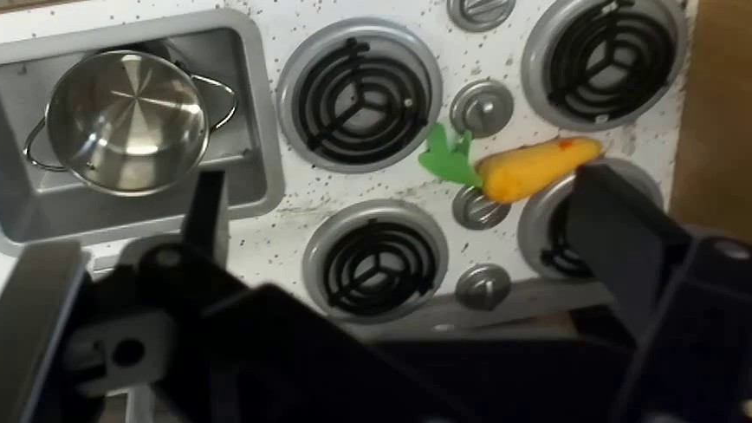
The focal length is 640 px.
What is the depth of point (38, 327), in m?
0.09
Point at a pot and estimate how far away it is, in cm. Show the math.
Pixel: (129, 122)
Endpoints: (52, 92), (202, 155)
Size in pixels = √((202 − 52)² + (155 − 92)²) = 163 px
Physical size ≈ 13.1 cm
Depth = focal length × physical size ÷ size in pixels = 640 × 13.1 ÷ 163 = 51.4 cm
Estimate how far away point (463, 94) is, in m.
0.53
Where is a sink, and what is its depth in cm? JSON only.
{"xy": [270, 152], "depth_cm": 54.1}
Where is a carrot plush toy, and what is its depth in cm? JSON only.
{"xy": [538, 169], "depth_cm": 54.9}
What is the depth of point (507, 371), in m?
0.09
